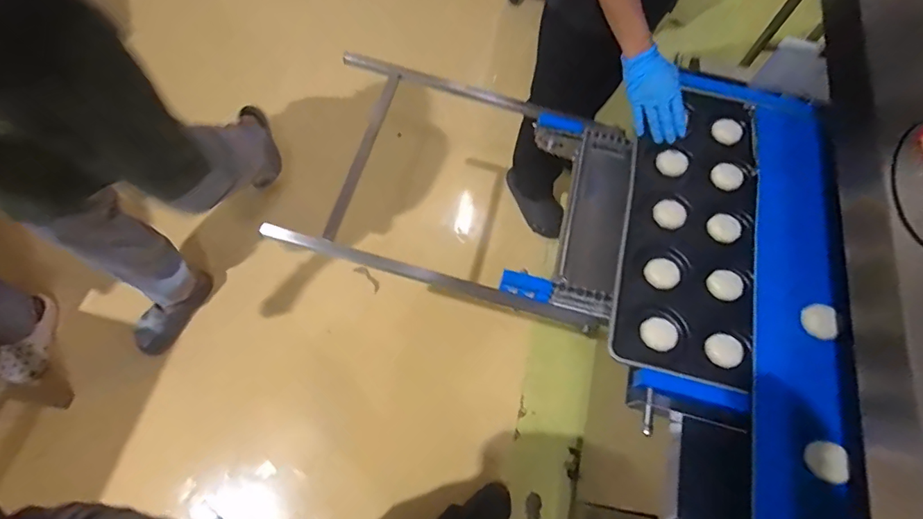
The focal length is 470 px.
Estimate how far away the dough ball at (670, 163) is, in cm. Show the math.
Edge pixels: (655, 163), (689, 163)
True size ~ 6.6 cm
Size in the image = 689 - 655 = 34 px
Depth = focal length * true size / size in the image = 470 * 6.6 / 34 = 91.2 cm
